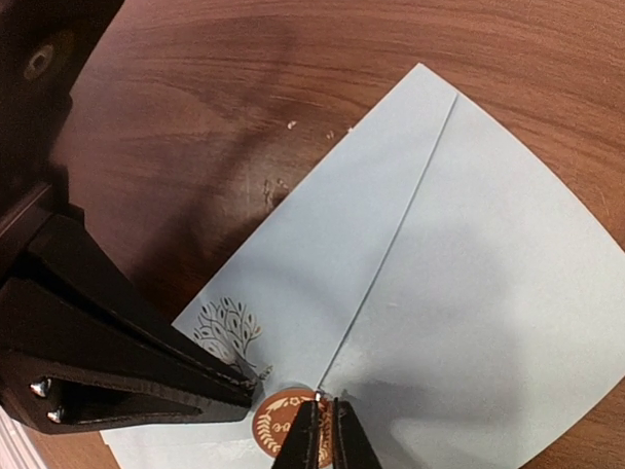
Prompt: Tell me the distance from the viewpoint to the spot at (402,189).
[A] 20.0 cm
[B] 9.8 cm
[C] 41.1 cm
Response: [B]

Prompt: distance from the spot at (482,116) to the spot at (200,293)?
[A] 6.1 cm
[B] 11.2 cm
[C] 3.3 cm
[D] 20.4 cm
Response: [B]

Prompt: From where the camera is, is the spot at (429,132) the more distant one compared to the spot at (200,293)?
[A] No
[B] Yes
Response: [A]

Prompt: What distance is the spot at (104,377) from the camera at?
[A] 7.0 cm
[B] 25.6 cm
[C] 13.4 cm
[D] 3.7 cm
Response: [A]

Prompt: Not the pixel distance, the real one: how far is the spot at (429,132) from the spot at (605,133)?
[A] 3.9 cm
[B] 8.0 cm
[C] 2.8 cm
[D] 5.6 cm
Response: [D]

Prompt: Report the depth value at the spot at (482,116).
[A] 9.0 cm
[B] 36.5 cm
[C] 18.2 cm
Response: [A]

